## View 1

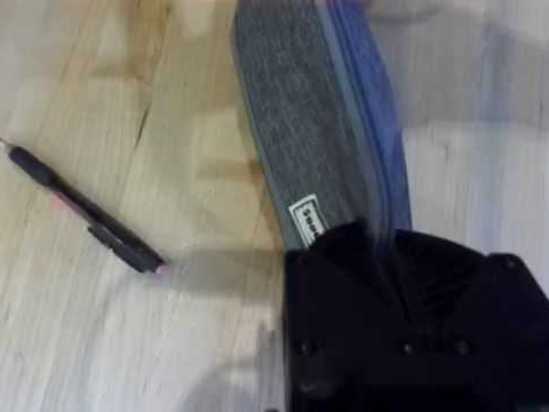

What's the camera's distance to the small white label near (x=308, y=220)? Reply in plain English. From where the picture was taken, the small white label near (x=308, y=220) is about 213 millimetres away.
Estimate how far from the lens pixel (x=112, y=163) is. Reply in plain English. In this image, the depth of pixel (x=112, y=163) is roughly 284 millimetres.
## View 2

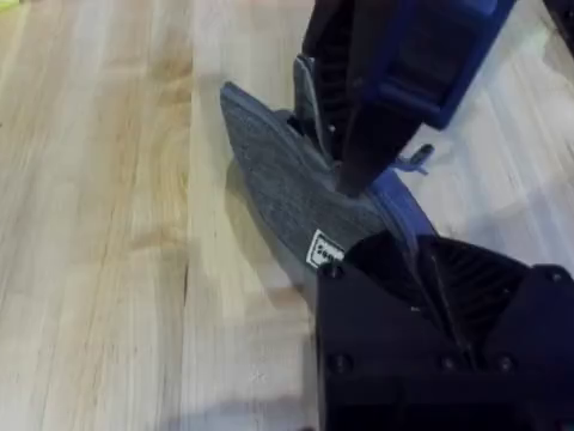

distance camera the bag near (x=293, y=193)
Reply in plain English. The picture puts the bag near (x=293, y=193) at a depth of 235 millimetres.
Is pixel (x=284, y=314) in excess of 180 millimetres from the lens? Yes
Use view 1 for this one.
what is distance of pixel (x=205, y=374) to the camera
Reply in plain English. Pixel (x=205, y=374) sits 252 millimetres from the camera.
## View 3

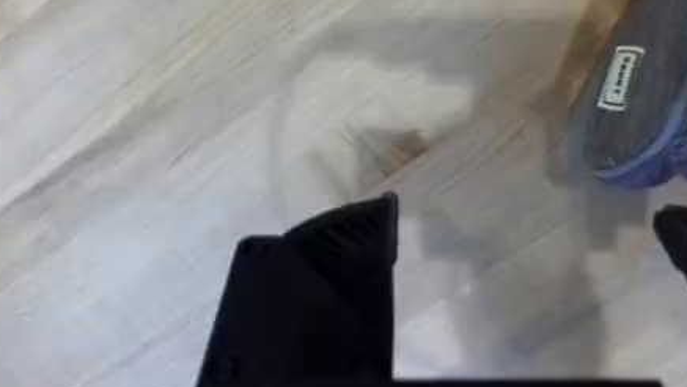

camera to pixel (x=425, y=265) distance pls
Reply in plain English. From the viewpoint of this photo, pixel (x=425, y=265) is 393 millimetres away.
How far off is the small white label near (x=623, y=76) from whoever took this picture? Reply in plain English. The picture puts the small white label near (x=623, y=76) at a depth of 317 millimetres.
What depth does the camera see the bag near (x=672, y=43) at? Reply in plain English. The scene depth at the bag near (x=672, y=43) is 293 millimetres.
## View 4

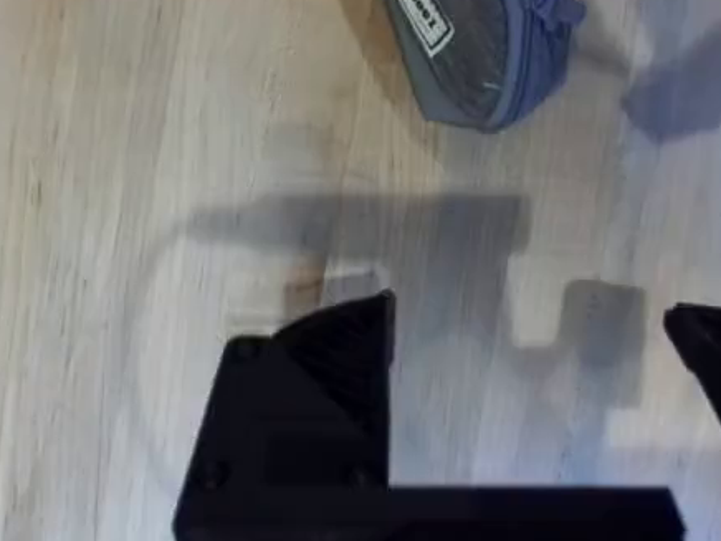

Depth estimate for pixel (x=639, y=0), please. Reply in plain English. From the viewpoint of this photo, pixel (x=639, y=0) is 304 millimetres away.
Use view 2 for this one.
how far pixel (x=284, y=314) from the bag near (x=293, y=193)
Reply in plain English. The distance of pixel (x=284, y=314) from the bag near (x=293, y=193) is about 120 millimetres.
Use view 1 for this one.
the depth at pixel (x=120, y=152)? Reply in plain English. Relative to the camera, pixel (x=120, y=152) sits at a depth of 286 millimetres.
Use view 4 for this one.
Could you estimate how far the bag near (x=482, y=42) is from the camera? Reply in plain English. In camera coordinates, the bag near (x=482, y=42) has a depth of 248 millimetres.
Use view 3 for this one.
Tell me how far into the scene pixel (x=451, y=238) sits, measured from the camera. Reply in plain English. Along the camera's viewing axis, pixel (x=451, y=238) is 388 millimetres out.
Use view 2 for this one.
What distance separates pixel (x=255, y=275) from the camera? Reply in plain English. Pixel (x=255, y=275) has a depth from the camera of 336 millimetres.
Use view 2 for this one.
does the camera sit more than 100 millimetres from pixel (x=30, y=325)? Yes
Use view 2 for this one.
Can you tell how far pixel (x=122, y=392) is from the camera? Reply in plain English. Pixel (x=122, y=392) is at a depth of 302 millimetres.
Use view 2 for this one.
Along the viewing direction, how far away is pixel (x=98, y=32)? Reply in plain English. The distance from the camera to pixel (x=98, y=32) comes out to 477 millimetres.
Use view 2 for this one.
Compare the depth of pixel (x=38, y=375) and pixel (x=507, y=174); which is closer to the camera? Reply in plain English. In the depth comparison of pixel (x=38, y=375) and pixel (x=507, y=174), the closer one is pixel (x=38, y=375).
